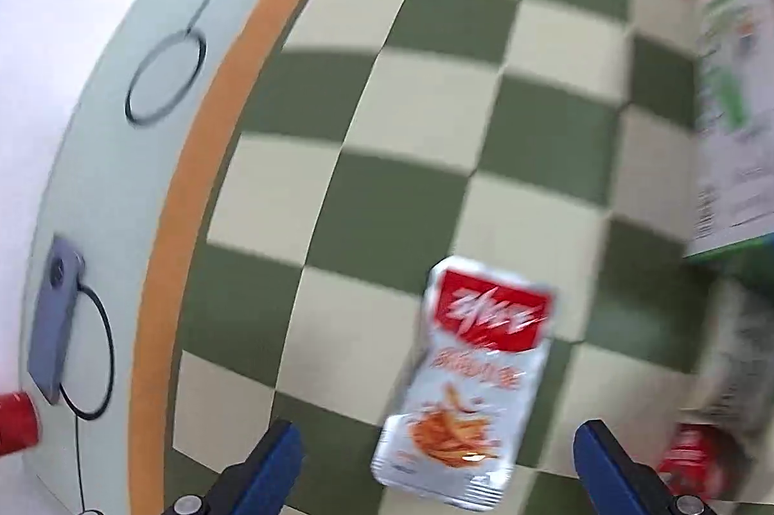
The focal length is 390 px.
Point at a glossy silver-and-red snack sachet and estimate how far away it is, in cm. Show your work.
Pixel: (466, 383)
Edges: (431, 498), (503, 270)
Size in the image = sqrt((503 - 431)^2 + (498 - 270)^2) = 239 px
Real size: about 12.8 cm
Distance = focal length * real size / size in the image = 390 * 12.8 / 239 = 20.9 cm
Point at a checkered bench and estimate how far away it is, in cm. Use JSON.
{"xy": [383, 136], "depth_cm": 21.0}
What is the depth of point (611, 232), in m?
0.200
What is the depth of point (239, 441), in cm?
21.8
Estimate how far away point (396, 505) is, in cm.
20.9
